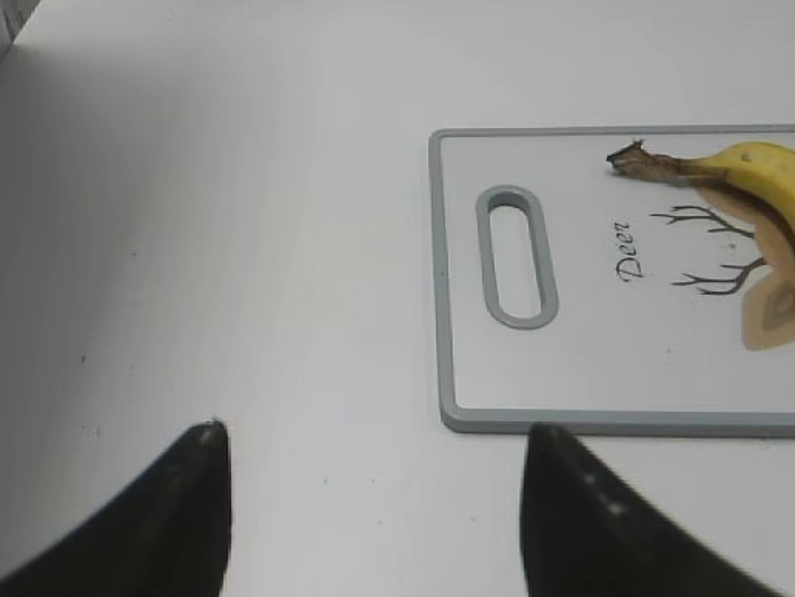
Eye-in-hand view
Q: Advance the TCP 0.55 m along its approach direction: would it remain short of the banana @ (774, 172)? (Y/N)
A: N
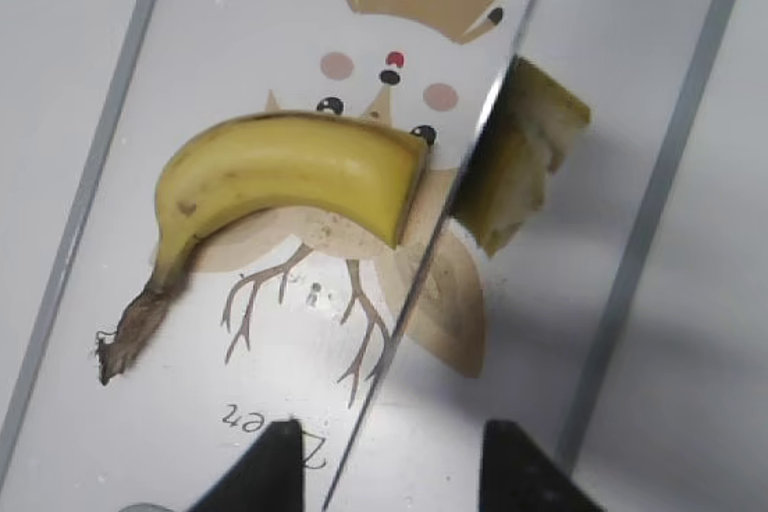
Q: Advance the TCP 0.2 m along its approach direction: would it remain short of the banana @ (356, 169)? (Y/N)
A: N
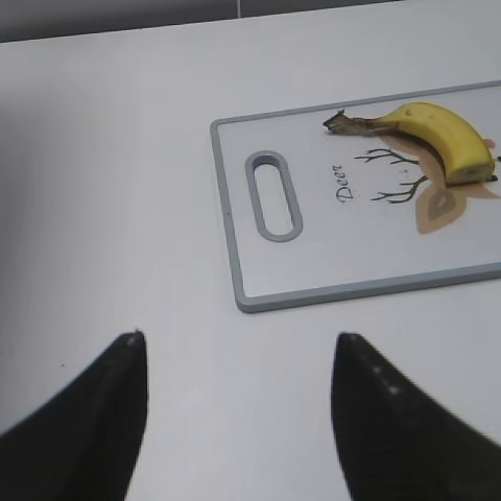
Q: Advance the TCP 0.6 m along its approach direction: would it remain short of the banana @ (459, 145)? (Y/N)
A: N
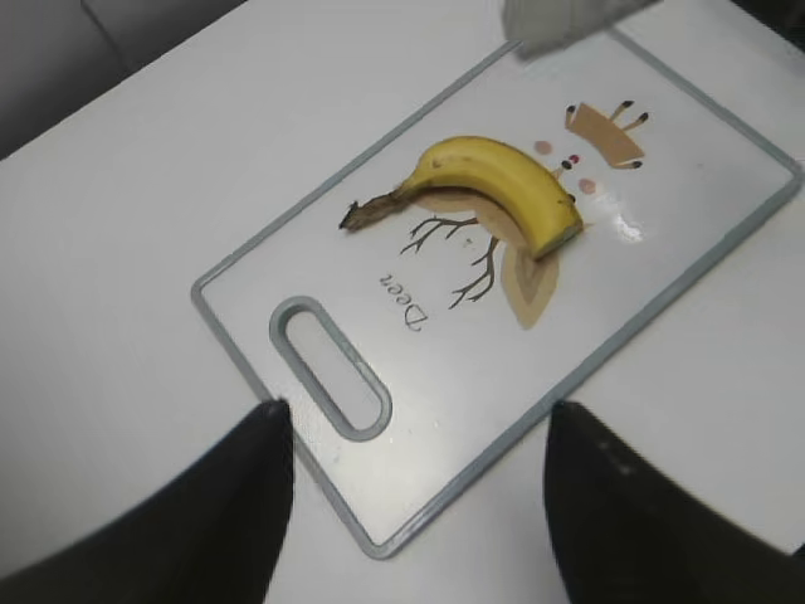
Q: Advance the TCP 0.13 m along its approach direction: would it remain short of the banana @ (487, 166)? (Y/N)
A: Y
